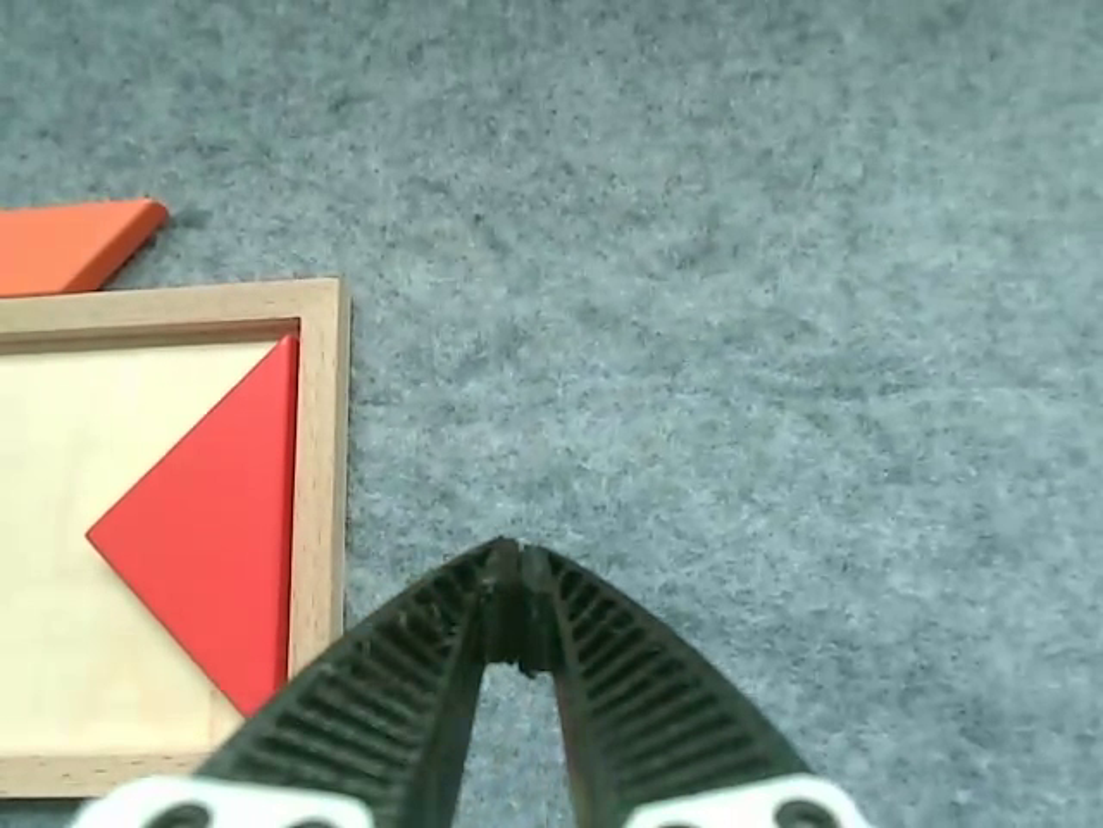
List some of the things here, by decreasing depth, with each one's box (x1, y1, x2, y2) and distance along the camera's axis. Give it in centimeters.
1. red triangle block: [0, 198, 167, 297], 20.4 cm
2. wooden tray: [0, 279, 350, 797], 18.5 cm
3. red triangle block: [88, 336, 298, 716], 18.3 cm

